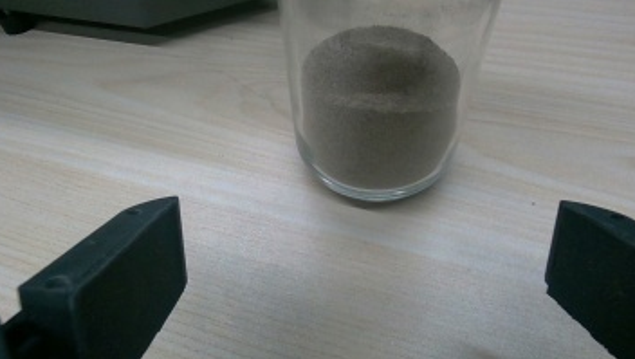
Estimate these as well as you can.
Question: how far away is the spot at x=329, y=89 from the camera in this shot
(in cm)
Answer: about 11.4 cm

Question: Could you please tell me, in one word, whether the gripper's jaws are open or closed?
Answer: Open

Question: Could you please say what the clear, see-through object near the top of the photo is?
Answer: It is a clear glass container, like a cup or beaker, holding a grey-brown granular material.

Question: From this vantage point, how far off is the spot at x=311, y=206? (in cm)
Answer: about 14.6 cm

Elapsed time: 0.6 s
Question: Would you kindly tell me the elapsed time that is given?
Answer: The elapsed time is 0.6 s.

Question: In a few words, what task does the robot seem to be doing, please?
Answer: Apparently reaching to grasp a container

